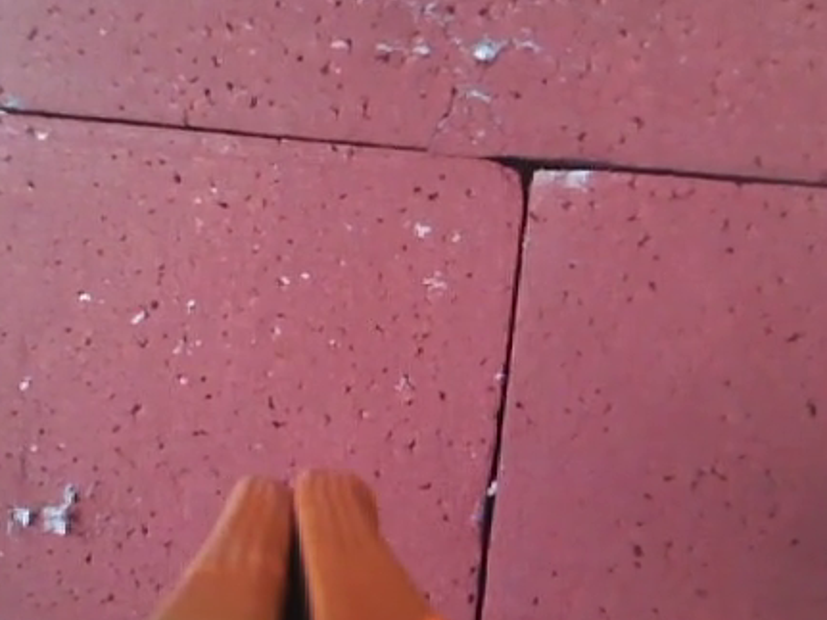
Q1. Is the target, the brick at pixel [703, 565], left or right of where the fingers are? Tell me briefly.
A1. Confirmed: right.

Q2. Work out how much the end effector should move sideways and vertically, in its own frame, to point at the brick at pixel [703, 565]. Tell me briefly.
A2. Move 80 mm right and 44 mm down.

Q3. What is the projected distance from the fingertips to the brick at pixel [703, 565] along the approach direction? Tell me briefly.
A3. The brick at pixel [703, 565] is 55 mm ahead.

